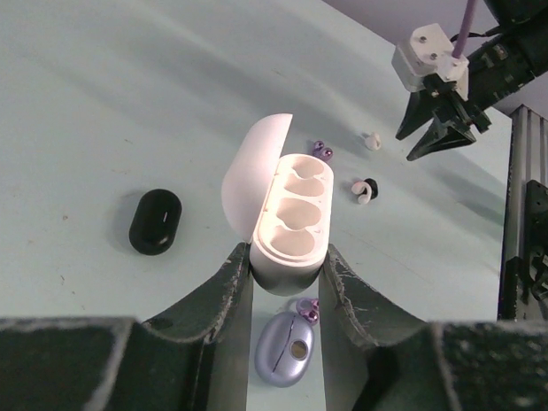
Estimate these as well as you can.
Can you tell if the case near (292, 213) is more than 2.1 inches away from the camera? Return a boolean. Answer: True
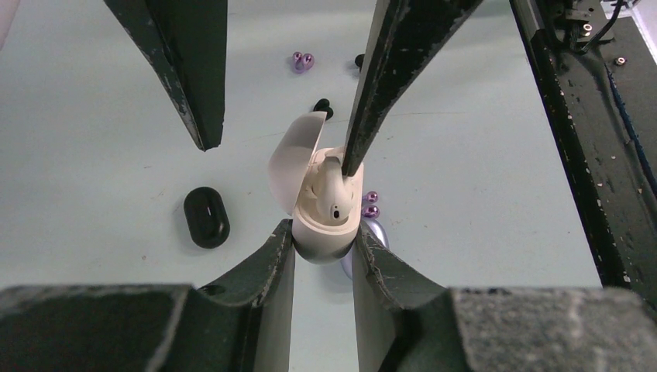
Can you tell if the white charging case near (319, 242) is more than 9 inches away from the camera? Return a boolean. Answer: False
